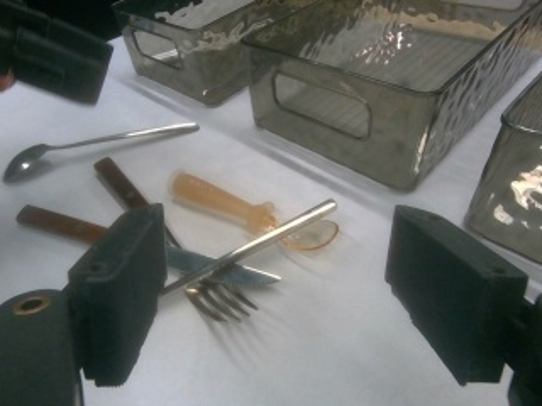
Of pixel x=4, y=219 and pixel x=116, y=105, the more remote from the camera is pixel x=116, y=105.
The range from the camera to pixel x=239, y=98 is 368 millimetres.
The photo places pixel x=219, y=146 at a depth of 316 millimetres.
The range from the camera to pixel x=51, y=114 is 381 millimetres.
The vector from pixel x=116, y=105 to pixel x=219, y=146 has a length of 148 millimetres.
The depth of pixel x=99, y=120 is 363 millimetres.
